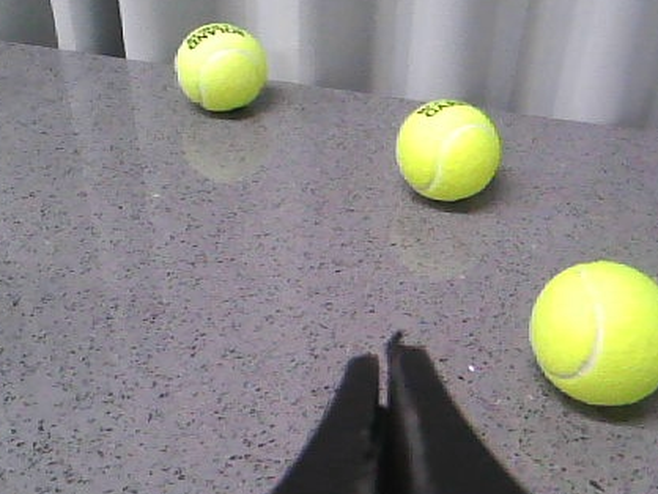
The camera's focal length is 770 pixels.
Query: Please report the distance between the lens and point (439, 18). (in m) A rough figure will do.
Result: 0.61 m
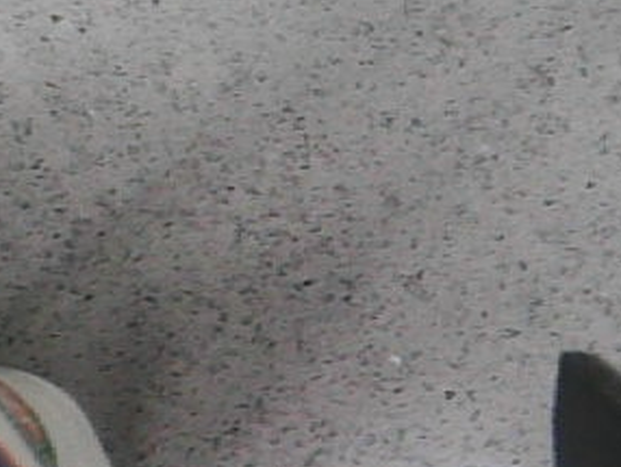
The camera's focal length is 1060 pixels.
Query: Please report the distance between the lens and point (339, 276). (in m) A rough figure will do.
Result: 0.32 m
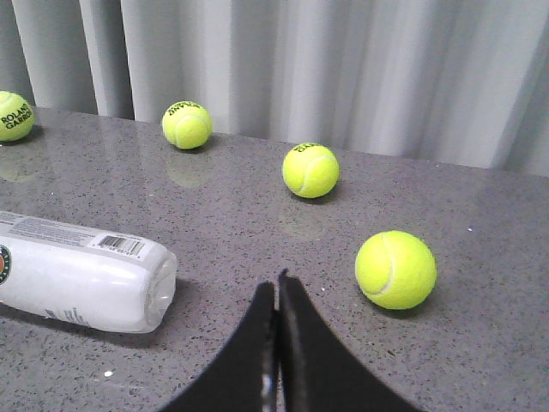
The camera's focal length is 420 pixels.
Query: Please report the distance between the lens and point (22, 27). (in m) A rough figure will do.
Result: 0.64 m
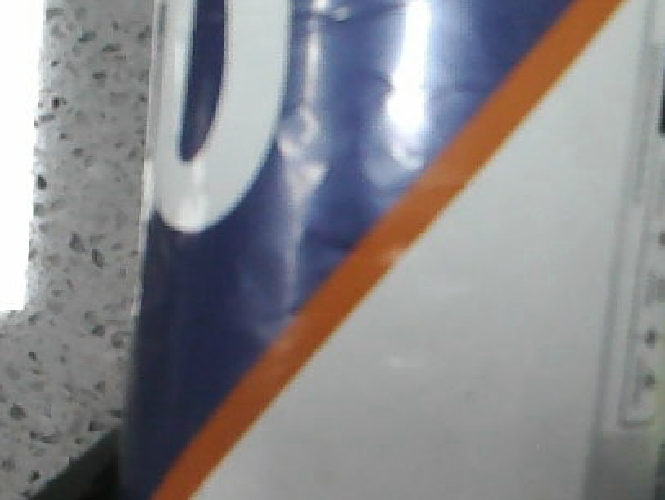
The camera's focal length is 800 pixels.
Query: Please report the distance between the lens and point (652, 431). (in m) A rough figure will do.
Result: 0.09 m
